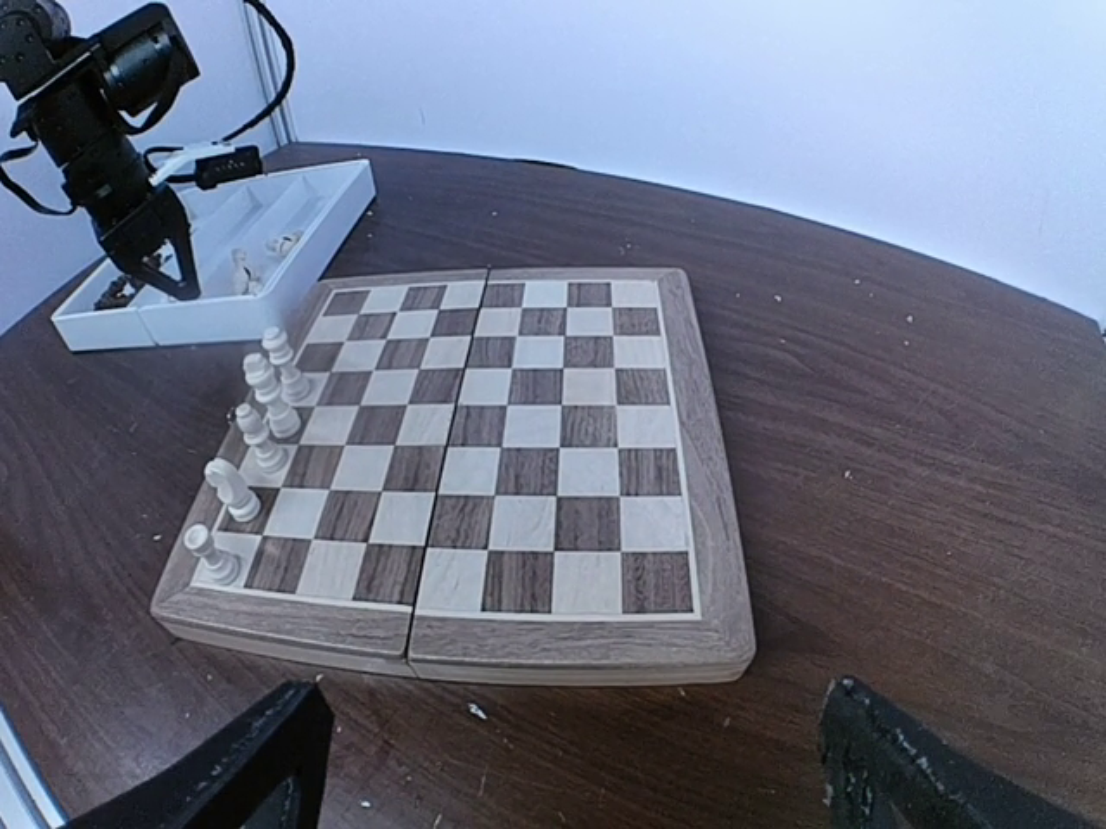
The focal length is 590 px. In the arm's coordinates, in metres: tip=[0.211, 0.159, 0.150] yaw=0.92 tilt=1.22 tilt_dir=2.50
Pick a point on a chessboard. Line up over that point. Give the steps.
Chessboard: at (502, 499)
Spot straight below the gripper: (586, 814)
Gap right in the image ~ -0.035 m
Gap up in the image ~ 0.140 m
Image right, in the arm's axes = (cos(yaw), sin(yaw)) = (cos(0.92), sin(0.92)) = (0.606, 0.796)
Image up, in the arm's axes = (-sin(yaw), cos(yaw)) = (-0.796, 0.606)
Move = gap right * image right + gap up * image up = -0.035 * (0.606, 0.796) + 0.140 * (-0.796, 0.606) = (-0.133, 0.057) m
Goal = tip + move = (0.211, 0.159) + (-0.133, 0.057) = (0.078, 0.216) m
Length of the move = sqrt((-0.133)**2 + 0.057**2) = 0.145 m
Lined up before the move (within 0.02 m)? 0.145 >= 0.02, so no
